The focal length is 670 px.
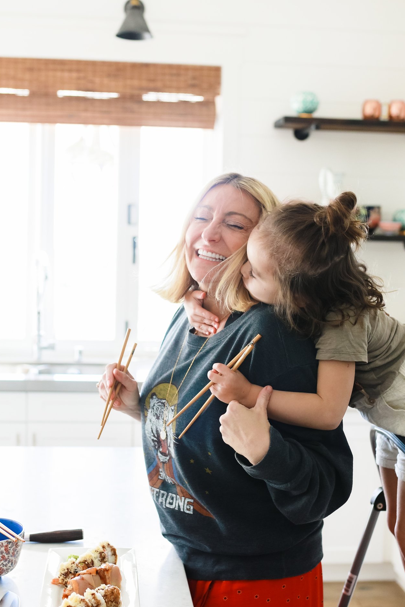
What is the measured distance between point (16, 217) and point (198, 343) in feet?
8.61

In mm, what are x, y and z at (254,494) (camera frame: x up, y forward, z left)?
(-336, 1187, -91)

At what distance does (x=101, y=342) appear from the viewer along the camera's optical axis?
12.3 ft

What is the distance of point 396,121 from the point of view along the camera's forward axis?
3.41m

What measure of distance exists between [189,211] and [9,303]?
8.24 ft

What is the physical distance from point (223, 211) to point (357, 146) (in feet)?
8.09

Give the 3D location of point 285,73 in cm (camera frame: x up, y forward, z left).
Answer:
(121, 352, -44)

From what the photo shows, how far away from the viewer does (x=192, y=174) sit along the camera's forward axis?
373 cm

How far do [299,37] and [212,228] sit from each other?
2.55 metres

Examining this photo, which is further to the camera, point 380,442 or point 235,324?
point 380,442

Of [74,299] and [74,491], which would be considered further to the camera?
[74,299]

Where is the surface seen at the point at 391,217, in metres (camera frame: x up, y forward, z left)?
(0.46, 3.62, -1.02)

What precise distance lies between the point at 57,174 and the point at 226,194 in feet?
8.21

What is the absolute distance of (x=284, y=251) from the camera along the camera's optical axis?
1.18m

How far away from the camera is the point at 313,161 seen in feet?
11.8

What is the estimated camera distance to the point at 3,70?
3397 mm

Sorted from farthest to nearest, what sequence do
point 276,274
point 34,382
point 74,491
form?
point 34,382, point 74,491, point 276,274

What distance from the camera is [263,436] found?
1059mm

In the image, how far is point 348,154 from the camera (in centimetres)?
360

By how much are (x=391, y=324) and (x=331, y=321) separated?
0.27 meters

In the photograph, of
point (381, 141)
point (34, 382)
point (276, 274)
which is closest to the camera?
point (276, 274)

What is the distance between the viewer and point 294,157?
3572mm
